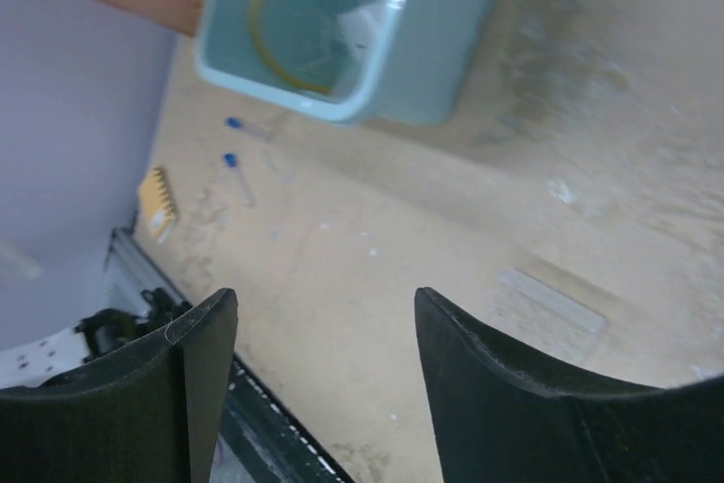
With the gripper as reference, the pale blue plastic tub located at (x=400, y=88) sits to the right.
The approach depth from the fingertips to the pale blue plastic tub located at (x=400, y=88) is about 19 cm.
